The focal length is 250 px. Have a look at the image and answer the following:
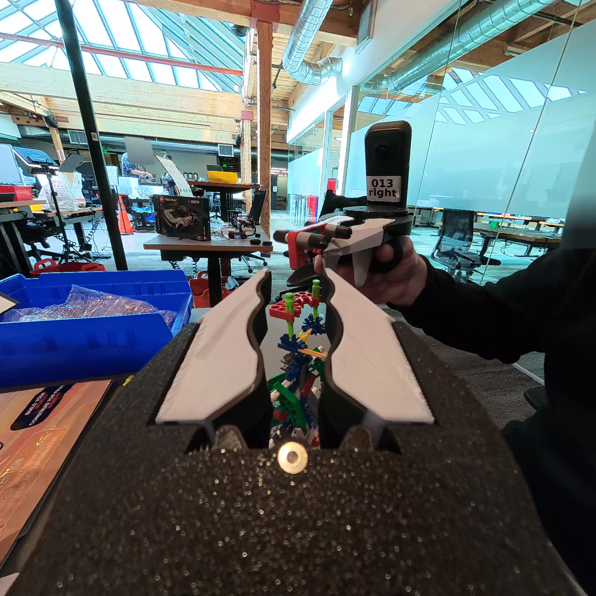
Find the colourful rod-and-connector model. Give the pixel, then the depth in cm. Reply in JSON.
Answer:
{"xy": [298, 361], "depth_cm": 21.0}

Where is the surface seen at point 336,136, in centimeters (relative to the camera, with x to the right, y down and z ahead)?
(70.4, -296.7, 459.2)

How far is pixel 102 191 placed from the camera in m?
1.161

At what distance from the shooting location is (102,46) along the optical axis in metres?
4.558

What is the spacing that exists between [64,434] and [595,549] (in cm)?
54.0

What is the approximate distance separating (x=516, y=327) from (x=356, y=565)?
44.8cm

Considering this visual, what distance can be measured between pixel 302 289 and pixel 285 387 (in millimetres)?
2039

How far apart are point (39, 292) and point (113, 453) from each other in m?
0.610

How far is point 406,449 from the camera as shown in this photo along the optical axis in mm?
56

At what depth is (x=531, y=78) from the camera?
1.505 metres

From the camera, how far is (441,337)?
39.0 cm

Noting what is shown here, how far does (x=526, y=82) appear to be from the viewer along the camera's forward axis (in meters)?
1.533

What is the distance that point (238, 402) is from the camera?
0.066 m

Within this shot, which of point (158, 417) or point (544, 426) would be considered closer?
point (158, 417)

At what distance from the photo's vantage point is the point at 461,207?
201.3 centimetres

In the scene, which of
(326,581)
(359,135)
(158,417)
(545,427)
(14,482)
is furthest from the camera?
(359,135)

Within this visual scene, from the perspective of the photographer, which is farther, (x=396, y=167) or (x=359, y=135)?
(x=359, y=135)

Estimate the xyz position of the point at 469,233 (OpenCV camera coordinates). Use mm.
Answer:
(1680, -627, 2446)
